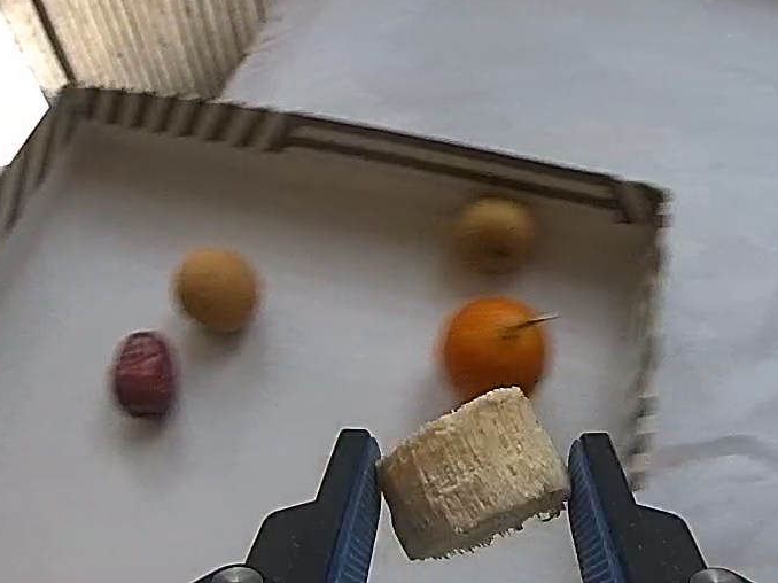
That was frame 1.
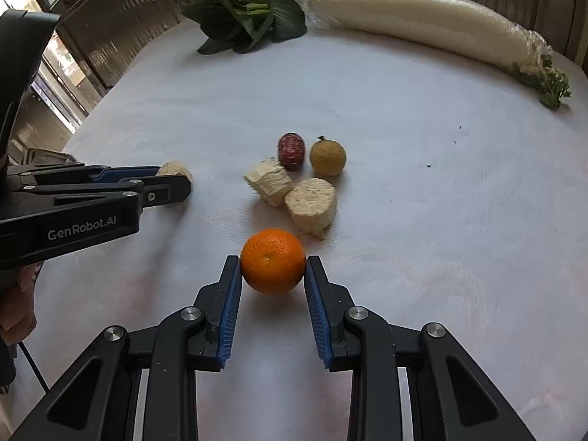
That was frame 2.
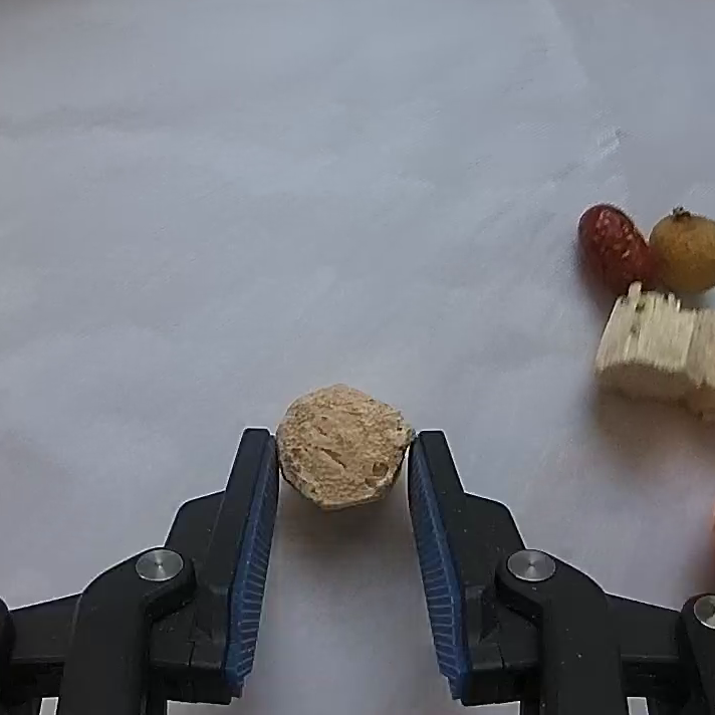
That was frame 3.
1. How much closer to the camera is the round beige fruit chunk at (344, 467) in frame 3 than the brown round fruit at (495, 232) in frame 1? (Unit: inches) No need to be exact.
4
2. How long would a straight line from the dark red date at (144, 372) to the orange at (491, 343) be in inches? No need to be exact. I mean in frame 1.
4
